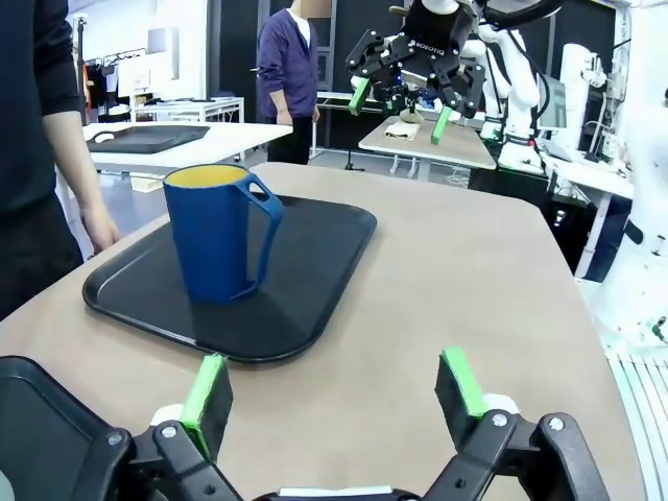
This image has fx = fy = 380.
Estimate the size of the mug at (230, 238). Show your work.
Physical span ≈ 13.1 cm
Opposite edges: (216, 164), (242, 296)
Apparent span = sqrt((242 - 216)^2 + (296 - 164)^2) = 135 px
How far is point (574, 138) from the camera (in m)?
2.673
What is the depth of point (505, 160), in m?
1.556
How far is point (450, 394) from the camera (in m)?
0.120
